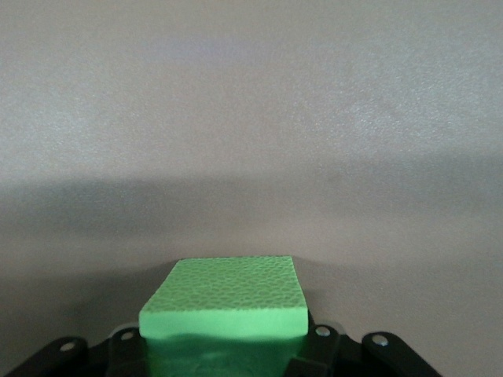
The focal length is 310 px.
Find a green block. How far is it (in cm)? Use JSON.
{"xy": [247, 298], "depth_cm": 11.3}
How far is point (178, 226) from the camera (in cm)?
16.3
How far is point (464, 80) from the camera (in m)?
0.15
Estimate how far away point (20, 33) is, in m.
0.15
